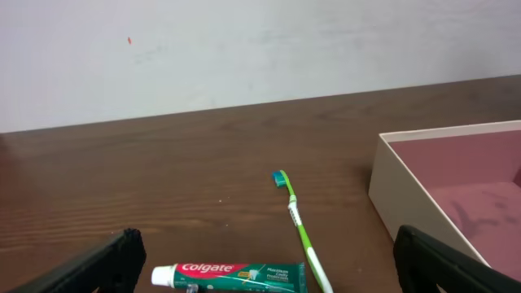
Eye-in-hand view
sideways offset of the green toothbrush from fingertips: 2.6 centimeters to the right
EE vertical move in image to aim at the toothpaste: down
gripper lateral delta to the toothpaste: 1.4 centimeters to the left
